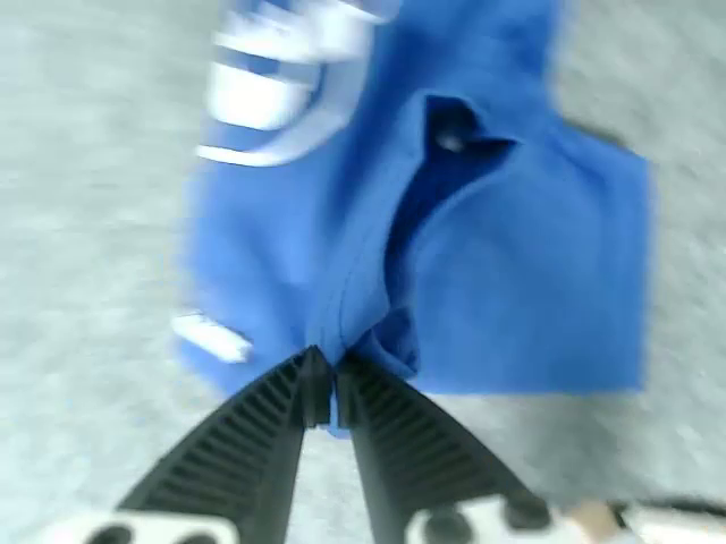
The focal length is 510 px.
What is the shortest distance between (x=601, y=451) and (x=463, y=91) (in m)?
0.182

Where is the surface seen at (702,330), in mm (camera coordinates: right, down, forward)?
(152, 25, 228)

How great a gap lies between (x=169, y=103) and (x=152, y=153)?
0.026 m

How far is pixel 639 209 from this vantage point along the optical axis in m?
0.206

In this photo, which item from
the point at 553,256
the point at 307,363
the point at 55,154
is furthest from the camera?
the point at 55,154

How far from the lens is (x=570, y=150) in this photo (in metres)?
0.197

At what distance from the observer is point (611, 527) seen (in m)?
0.248

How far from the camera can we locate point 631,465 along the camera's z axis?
244 millimetres

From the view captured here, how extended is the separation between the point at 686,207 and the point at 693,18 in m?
0.075

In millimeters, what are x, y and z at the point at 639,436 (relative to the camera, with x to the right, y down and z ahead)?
(131, 77, 241)

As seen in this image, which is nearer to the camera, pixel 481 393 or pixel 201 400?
pixel 481 393

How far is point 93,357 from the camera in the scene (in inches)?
11.12

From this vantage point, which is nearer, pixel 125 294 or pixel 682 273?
pixel 682 273

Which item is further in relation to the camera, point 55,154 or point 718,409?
point 55,154

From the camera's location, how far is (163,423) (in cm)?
28.4

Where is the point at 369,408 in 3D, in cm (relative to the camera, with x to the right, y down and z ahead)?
(0.2, 2.8, 10.7)

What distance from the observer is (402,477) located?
87mm

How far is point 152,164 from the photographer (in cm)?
25.1

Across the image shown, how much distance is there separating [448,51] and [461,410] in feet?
0.540

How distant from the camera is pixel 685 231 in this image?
220 millimetres

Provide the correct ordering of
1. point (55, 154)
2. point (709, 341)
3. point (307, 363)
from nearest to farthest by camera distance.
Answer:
point (307, 363) → point (709, 341) → point (55, 154)

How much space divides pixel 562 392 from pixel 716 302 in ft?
0.252

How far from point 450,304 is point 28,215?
0.222 m
